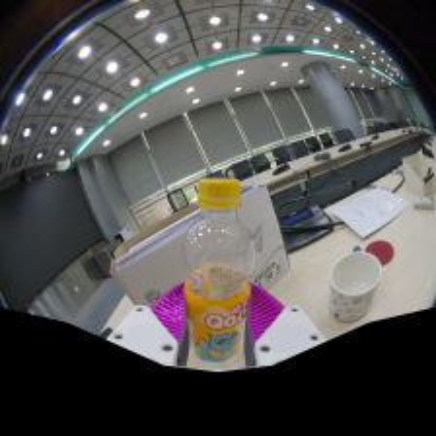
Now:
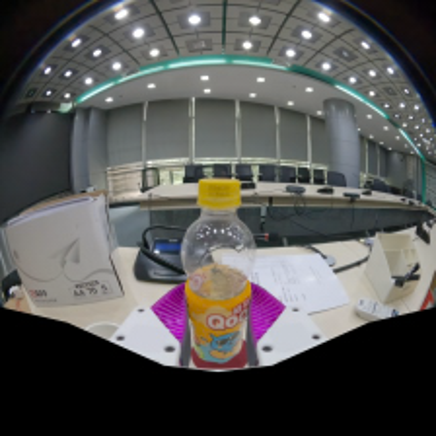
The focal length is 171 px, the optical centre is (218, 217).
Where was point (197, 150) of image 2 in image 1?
[210, 158]
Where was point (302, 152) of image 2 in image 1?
[303, 124]
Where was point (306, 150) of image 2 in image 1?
[305, 120]
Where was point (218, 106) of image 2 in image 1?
[211, 111]
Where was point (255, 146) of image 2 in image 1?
[261, 135]
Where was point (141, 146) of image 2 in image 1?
[156, 175]
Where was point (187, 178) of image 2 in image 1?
hidden
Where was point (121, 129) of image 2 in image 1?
[130, 166]
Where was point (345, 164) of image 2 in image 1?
[344, 119]
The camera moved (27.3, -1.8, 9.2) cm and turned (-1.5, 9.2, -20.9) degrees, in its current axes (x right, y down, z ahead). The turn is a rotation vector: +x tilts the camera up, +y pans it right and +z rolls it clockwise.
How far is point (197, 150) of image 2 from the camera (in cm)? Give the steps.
Match in image 1: (210, 158)
Lens distortion: small
Without the rotation = (210, 158) rotated by (1.5, -9.2, 20.9) degrees = (206, 148)
Shift in x = 206 - 197 = 9 px, too small to triangulate
Estimated depth: about 464.9 cm
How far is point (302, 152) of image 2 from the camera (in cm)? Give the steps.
Match in image 1: (303, 124)
Lens distortion: too large to triangulate
Estimated depth: about 519.3 cm
